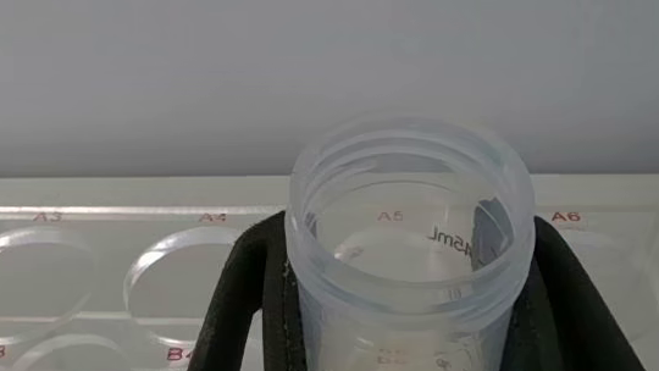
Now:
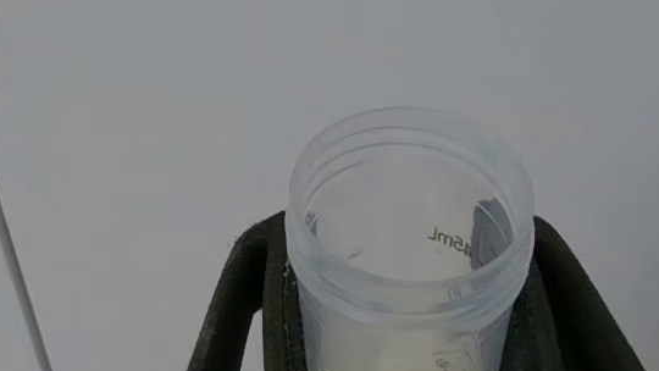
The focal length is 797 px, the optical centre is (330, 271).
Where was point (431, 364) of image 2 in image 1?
moved
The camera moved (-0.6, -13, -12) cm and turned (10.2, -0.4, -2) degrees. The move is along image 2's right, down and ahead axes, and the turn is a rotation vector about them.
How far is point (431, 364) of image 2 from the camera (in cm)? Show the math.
Match in image 1: it moved, so can't triangulate
Depth: about 14.3 cm
